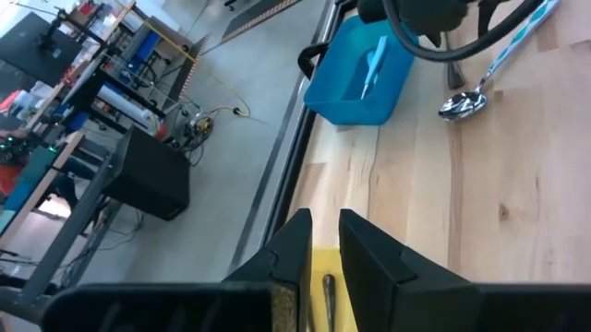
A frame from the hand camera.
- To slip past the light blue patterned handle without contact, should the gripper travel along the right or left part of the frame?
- Left
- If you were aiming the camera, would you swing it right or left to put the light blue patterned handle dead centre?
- Right
